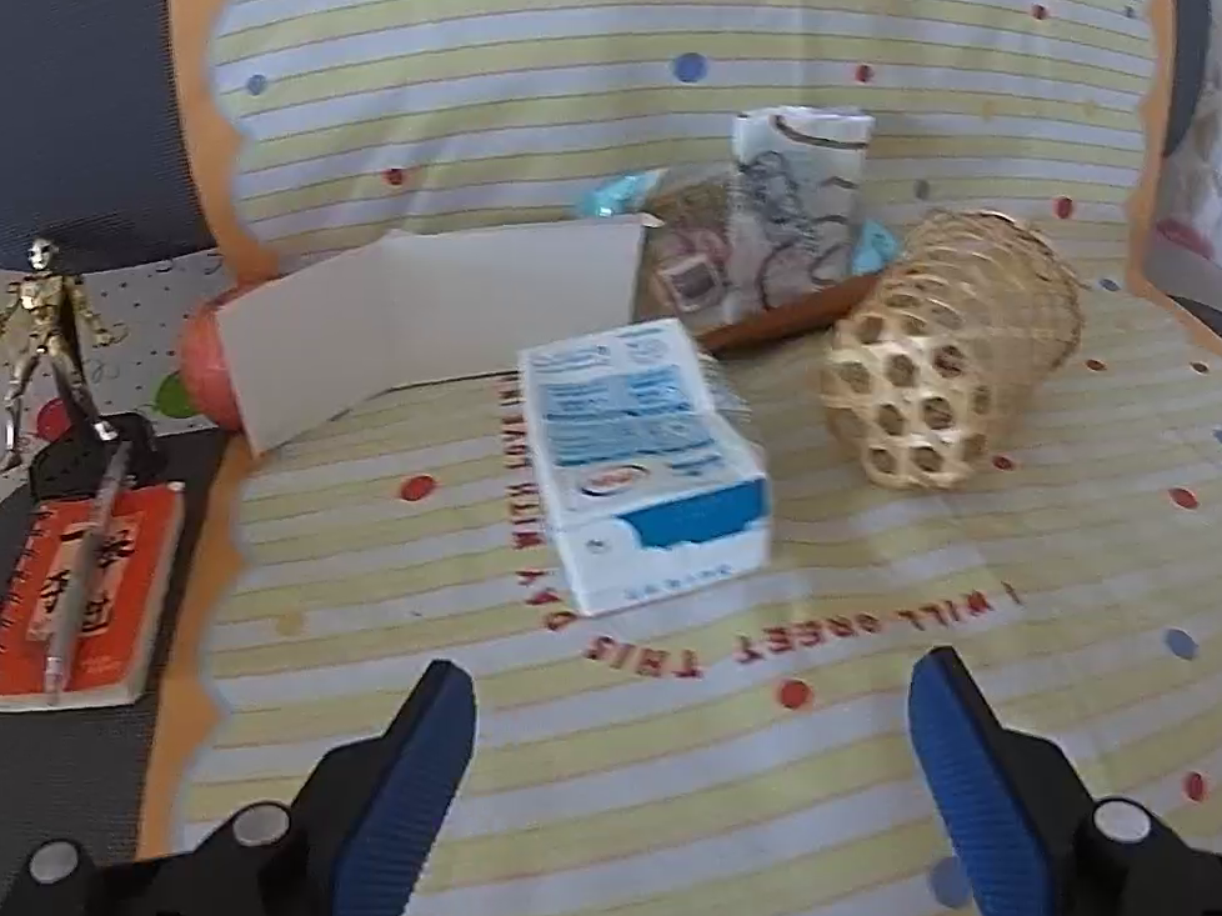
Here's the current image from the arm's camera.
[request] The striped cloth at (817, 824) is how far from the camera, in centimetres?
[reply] Around 19 centimetres
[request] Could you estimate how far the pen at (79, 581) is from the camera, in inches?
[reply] Around 9 inches
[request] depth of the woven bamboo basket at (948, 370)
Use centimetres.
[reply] Around 24 centimetres
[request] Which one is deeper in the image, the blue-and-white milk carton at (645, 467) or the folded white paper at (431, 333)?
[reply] The folded white paper
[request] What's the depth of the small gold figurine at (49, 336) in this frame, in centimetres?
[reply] Around 26 centimetres
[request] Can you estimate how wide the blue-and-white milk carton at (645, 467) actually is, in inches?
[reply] Around 3 inches
